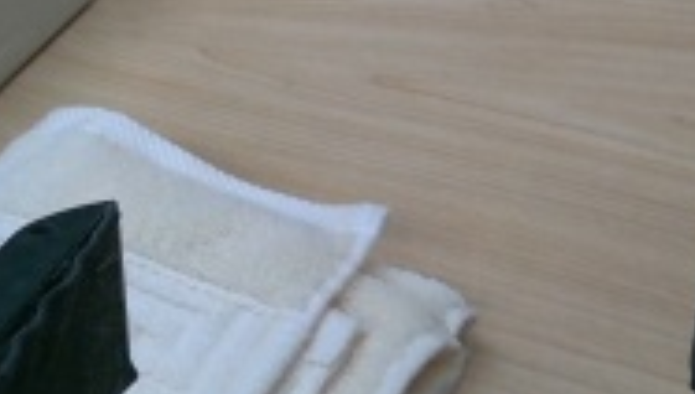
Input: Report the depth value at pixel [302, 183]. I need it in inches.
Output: 12 in
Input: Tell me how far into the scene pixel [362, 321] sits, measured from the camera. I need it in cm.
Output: 21 cm
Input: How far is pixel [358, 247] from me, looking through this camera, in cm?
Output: 23 cm
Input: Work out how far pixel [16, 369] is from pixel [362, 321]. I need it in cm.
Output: 14 cm
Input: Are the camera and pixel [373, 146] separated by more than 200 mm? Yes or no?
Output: yes
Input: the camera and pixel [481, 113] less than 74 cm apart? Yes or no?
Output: yes
